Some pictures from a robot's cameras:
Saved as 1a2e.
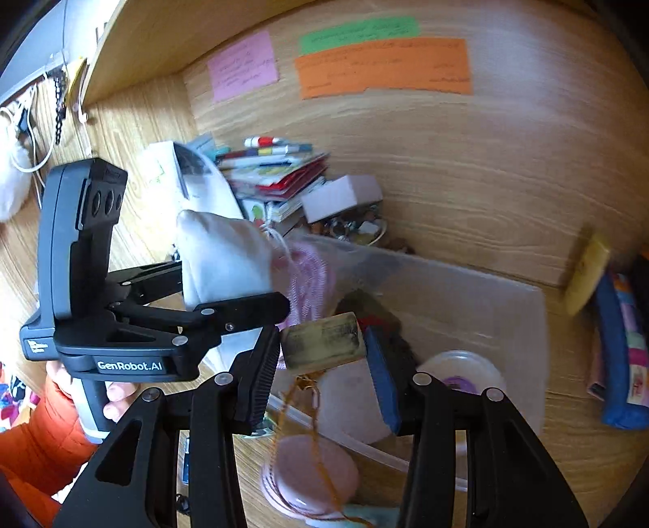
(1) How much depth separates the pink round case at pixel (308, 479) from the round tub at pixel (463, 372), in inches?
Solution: 0.8 inches.
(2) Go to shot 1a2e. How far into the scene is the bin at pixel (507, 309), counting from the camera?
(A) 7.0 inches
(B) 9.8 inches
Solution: (A)
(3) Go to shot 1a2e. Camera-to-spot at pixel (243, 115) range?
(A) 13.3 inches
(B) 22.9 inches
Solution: (A)
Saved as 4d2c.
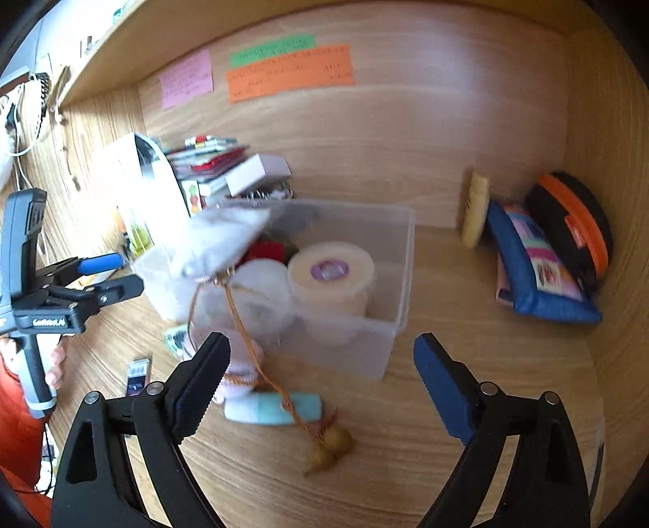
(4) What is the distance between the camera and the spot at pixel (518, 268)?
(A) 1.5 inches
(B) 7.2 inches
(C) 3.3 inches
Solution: (B)
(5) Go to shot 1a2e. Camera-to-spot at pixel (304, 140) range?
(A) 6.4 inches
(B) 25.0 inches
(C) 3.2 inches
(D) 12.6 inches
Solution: (D)
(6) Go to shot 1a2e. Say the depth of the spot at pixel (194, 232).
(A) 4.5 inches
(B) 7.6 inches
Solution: (A)
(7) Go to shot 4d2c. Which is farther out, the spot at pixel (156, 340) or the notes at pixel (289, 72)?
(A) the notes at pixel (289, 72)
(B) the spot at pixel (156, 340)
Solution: (A)
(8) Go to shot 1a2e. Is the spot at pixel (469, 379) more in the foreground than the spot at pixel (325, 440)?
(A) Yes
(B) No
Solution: (A)
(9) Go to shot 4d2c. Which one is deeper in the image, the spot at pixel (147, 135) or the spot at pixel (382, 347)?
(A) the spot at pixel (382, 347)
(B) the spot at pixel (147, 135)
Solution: (B)
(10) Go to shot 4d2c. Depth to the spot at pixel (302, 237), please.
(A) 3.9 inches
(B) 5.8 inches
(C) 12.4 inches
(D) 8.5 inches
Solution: (C)
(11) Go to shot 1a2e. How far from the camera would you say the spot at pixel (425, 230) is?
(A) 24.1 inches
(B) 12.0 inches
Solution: (B)
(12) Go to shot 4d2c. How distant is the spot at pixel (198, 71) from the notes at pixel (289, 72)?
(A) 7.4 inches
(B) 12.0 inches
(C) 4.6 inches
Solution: (A)
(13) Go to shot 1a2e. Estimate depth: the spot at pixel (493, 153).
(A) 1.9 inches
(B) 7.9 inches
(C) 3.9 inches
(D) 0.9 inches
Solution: (B)
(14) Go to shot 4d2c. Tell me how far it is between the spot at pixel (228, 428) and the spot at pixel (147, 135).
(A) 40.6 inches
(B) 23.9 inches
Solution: (B)
